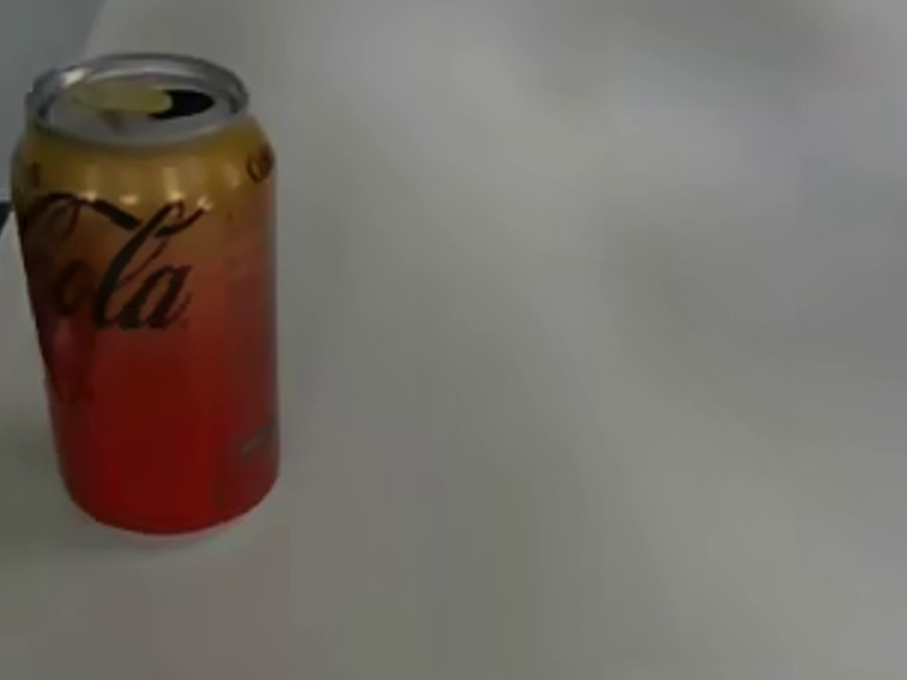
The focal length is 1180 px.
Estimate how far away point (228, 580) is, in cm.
31.9
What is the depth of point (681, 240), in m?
0.491
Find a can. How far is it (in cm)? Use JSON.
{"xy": [144, 225], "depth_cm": 26.6}
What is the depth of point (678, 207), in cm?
51.5
